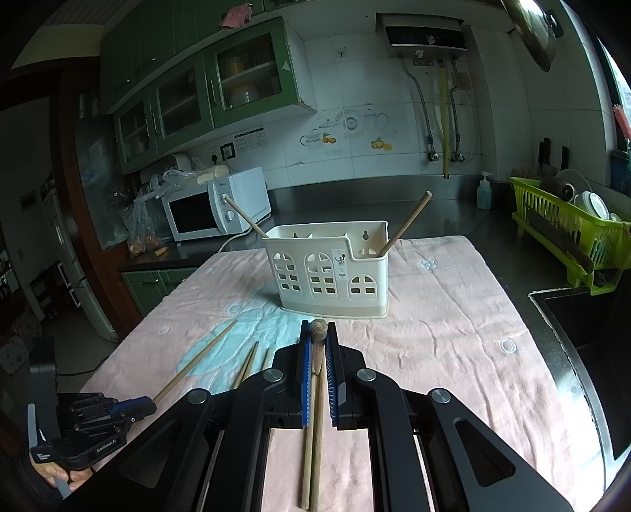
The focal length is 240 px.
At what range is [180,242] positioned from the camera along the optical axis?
1081mm

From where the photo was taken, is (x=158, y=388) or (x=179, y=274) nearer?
(x=158, y=388)

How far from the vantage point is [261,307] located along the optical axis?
1.519 feet

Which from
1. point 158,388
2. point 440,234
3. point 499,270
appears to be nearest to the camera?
point 158,388

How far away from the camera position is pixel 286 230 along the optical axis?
42.2 cm

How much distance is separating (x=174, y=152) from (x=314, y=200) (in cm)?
79.1

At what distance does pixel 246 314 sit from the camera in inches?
17.71

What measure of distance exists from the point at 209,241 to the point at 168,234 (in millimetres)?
388

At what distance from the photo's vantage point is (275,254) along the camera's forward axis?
0.39 metres

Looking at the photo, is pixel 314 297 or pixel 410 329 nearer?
pixel 410 329

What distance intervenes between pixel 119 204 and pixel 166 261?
710 millimetres

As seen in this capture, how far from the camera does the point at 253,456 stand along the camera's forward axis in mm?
45

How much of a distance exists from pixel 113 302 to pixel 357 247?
1.36m

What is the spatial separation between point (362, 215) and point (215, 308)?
68.0 cm

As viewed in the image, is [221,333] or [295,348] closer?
[295,348]

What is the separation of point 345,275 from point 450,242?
0.38 m

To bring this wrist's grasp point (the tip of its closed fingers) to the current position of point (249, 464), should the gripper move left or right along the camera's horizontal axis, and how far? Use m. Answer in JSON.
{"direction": "left", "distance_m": 0.017}

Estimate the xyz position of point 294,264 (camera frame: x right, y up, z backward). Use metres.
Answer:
(-0.031, 0.006, -0.380)

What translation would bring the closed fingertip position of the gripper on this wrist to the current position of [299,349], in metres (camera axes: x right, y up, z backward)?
(-0.007, 0.003, 0.032)

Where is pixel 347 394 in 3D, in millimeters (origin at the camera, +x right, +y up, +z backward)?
(11, -42, -73)

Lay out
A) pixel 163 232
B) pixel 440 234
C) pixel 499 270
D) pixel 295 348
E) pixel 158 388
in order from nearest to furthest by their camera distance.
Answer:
pixel 295 348
pixel 158 388
pixel 499 270
pixel 440 234
pixel 163 232

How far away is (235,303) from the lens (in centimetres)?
49.0

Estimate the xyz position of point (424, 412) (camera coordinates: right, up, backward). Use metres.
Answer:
(0.036, -0.047, -0.064)

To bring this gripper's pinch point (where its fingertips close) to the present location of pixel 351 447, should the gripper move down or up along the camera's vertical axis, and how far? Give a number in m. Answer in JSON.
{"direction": "down", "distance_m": 0.152}

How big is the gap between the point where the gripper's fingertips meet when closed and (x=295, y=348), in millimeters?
33

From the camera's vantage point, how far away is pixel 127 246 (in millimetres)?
1100

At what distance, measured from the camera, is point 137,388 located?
0.29 meters
